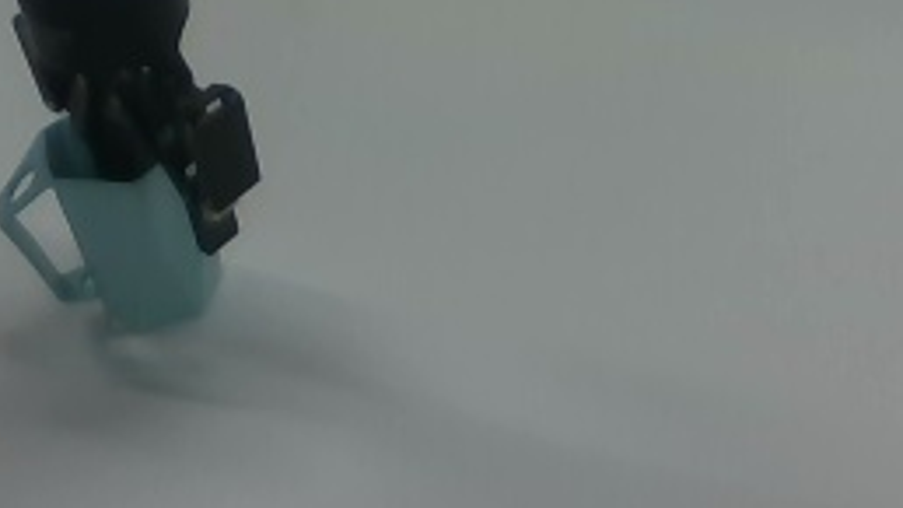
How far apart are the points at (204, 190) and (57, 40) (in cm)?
9.8
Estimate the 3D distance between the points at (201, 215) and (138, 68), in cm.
8.7
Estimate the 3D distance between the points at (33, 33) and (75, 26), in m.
0.027
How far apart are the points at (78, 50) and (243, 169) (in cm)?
9.7
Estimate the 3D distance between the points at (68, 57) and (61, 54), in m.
0.003
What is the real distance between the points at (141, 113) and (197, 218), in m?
0.062
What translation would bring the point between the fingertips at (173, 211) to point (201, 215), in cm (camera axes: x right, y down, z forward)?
1.7, -0.2, -4.5
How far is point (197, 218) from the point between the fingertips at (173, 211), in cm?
4.8
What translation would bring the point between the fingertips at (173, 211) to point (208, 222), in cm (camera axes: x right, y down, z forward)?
2.0, 0.1, -4.4
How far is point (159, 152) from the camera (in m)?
0.964
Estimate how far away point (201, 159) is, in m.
0.941
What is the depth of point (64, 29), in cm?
91.8
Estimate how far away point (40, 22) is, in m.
0.924
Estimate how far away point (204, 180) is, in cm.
95.1
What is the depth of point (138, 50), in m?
0.929
